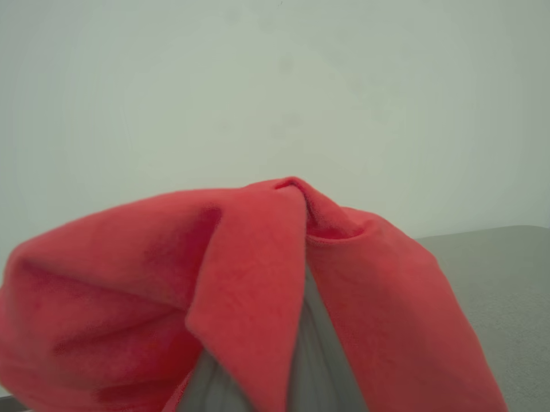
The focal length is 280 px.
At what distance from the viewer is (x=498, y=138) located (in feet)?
2.38

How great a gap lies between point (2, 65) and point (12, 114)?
0.08 m

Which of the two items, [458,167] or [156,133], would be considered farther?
[458,167]

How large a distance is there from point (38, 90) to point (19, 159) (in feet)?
0.43

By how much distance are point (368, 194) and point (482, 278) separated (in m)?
0.31

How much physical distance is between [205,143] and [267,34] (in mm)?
240

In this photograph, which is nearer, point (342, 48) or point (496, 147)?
point (342, 48)

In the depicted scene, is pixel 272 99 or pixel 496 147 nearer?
pixel 272 99

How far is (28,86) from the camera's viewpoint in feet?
1.60

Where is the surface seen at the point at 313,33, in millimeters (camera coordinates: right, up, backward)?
(79, 344, -571)

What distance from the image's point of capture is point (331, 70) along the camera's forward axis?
0.60 meters

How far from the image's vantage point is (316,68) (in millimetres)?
591

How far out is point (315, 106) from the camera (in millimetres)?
614

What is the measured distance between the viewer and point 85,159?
1.789 ft

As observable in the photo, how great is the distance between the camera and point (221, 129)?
0.58 m

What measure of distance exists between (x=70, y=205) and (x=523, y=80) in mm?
1123

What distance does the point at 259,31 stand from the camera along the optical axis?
548 millimetres

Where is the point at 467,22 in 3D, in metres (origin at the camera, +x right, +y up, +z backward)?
(0.447, 0.428, -0.632)

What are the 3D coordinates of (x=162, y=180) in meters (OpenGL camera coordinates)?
(-0.230, 0.053, -0.589)

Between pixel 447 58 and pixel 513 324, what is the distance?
0.59 metres

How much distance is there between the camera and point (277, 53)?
566mm
